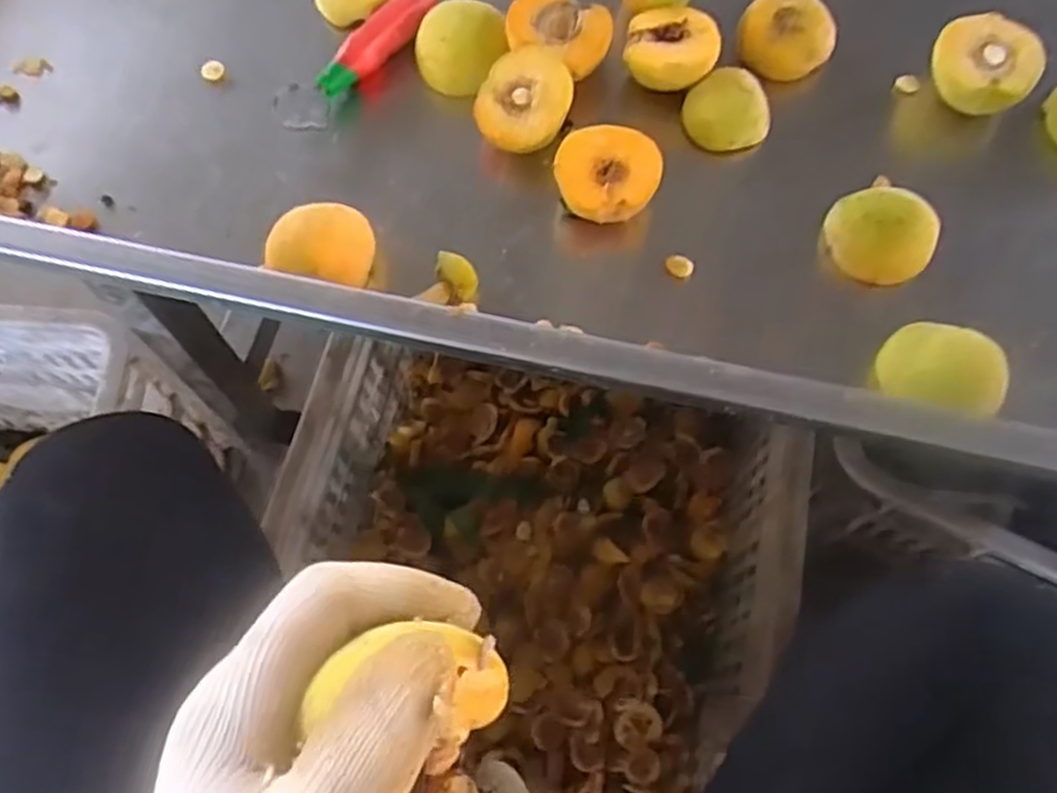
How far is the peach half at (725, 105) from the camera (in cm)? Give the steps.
Edge pixels: (680, 113), (770, 113)
Real size ≈ 5.6 cm
Size in the image = 770 − 680 = 90 px
Focal length ≈ 790 px
Depth = focal length × real size ÷ size in the image = 790 × 5.6 ÷ 90 = 49.2 cm
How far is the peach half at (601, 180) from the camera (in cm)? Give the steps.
Edge pixels: (552, 173), (663, 173)
Real size ≈ 6.6 cm
Size in the image = 663 − 552 = 111 px
Depth = focal length × real size ÷ size in the image = 790 × 6.6 ÷ 111 = 47.0 cm
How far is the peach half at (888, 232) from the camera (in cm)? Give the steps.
Edge pixels: (821, 231), (940, 231)
Real size ≈ 6.9 cm
Size in the image = 940 − 821 = 119 px
Depth = focal length × real size ÷ size in the image = 790 × 6.9 ÷ 119 = 45.8 cm
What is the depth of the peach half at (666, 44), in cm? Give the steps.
Edge pixels: (623, 49), (721, 49)
Real size ≈ 6.3 cm
Size in the image = 721 − 623 = 98 px
Depth = focal length × real size ÷ size in the image = 790 × 6.3 ÷ 98 = 50.8 cm
